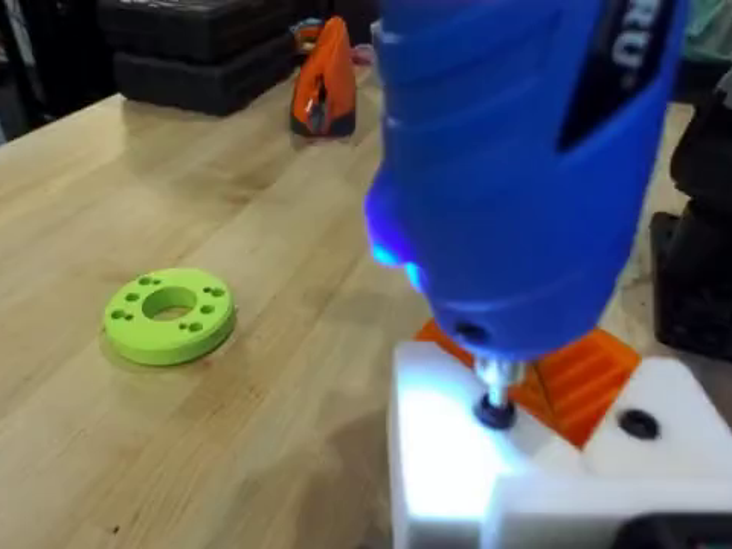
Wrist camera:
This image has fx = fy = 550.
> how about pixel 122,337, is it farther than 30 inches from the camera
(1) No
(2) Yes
(1) No
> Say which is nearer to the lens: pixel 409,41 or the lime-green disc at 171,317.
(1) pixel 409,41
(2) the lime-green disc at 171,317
(1) pixel 409,41
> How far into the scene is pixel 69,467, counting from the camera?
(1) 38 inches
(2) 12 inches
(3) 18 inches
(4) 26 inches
(2) 12 inches
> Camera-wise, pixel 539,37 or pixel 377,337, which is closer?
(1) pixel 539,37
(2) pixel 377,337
(1) pixel 539,37
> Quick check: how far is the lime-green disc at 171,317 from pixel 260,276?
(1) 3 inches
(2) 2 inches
(1) 3 inches
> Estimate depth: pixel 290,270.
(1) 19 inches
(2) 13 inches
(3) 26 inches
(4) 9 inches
(1) 19 inches
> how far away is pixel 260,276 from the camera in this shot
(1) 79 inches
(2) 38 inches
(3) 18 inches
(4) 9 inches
(3) 18 inches
